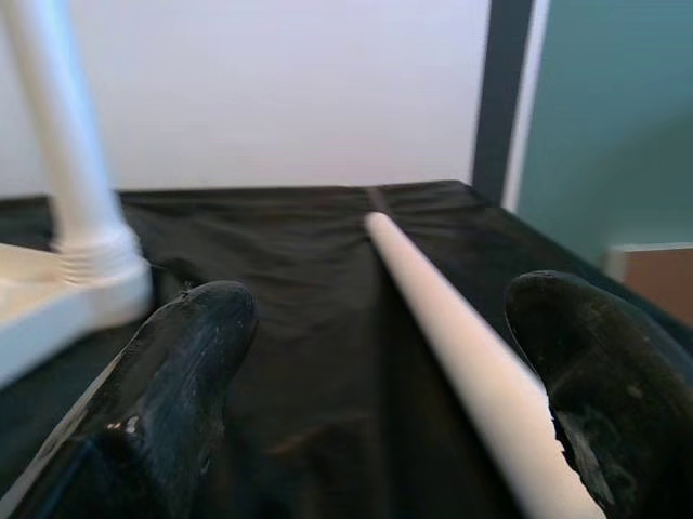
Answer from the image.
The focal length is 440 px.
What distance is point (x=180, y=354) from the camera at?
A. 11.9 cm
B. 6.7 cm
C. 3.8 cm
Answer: B. 6.7 cm
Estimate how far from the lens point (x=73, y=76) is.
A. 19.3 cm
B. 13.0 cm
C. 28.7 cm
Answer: C. 28.7 cm
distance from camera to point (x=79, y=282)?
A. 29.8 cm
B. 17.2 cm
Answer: A. 29.8 cm
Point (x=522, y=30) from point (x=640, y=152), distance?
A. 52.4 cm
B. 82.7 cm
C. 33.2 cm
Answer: C. 33.2 cm
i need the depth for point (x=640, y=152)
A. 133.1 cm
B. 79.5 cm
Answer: B. 79.5 cm
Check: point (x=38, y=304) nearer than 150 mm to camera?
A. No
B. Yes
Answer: A. No
